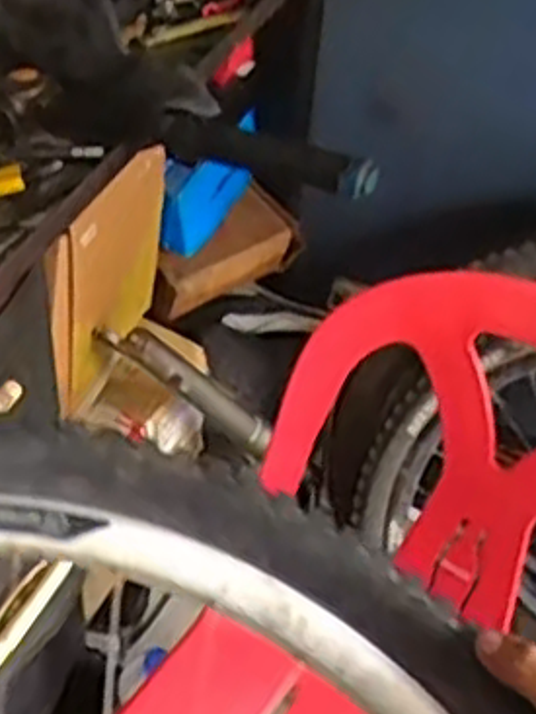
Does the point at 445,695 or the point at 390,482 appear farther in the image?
the point at 390,482

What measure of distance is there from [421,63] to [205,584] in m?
1.019

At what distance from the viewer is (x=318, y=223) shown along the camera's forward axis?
61.29 inches

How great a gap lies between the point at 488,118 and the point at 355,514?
1.734 ft

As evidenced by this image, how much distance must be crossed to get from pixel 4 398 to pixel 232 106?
2.378ft

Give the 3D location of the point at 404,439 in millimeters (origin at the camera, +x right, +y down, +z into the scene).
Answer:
(168, 102, 1399)

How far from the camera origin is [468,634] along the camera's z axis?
1.933 feet

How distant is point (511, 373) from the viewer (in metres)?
1.324

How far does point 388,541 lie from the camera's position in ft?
4.687

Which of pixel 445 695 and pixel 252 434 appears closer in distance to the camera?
pixel 445 695

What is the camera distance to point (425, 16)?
54.84 inches

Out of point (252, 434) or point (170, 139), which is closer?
point (170, 139)

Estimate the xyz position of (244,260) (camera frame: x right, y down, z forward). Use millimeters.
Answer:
(-31, -125, 1432)

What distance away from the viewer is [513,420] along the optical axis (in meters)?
1.418

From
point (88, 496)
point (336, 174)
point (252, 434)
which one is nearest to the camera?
point (88, 496)

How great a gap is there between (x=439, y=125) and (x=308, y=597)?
1015mm

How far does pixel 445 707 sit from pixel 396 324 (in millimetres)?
453

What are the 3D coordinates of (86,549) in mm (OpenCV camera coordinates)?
(-94, 99, 573)

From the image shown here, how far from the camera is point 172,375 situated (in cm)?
118.2

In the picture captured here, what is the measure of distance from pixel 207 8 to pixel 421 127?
0.455 metres

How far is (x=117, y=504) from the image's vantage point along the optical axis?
0.579 metres

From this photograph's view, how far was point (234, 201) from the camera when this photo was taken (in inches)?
55.64

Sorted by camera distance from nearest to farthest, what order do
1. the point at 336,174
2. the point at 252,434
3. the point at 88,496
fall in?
the point at 88,496
the point at 336,174
the point at 252,434
